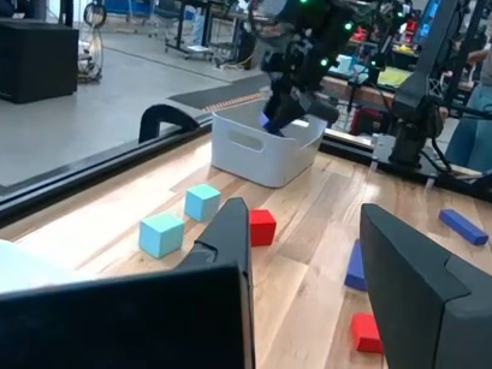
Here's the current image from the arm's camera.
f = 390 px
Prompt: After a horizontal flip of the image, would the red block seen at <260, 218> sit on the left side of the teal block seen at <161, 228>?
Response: Yes.

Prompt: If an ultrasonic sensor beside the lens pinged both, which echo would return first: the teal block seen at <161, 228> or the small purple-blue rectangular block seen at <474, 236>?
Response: The teal block.

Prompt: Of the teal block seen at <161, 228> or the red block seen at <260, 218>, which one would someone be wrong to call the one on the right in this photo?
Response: The teal block.

